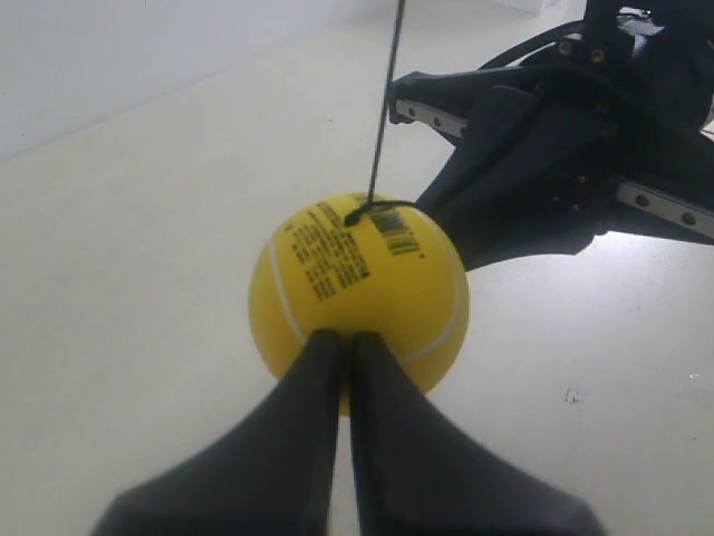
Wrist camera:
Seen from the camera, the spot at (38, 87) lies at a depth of 50.9 cm.
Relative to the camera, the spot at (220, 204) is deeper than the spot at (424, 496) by 40.4 cm.
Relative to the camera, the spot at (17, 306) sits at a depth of 35.9 cm.
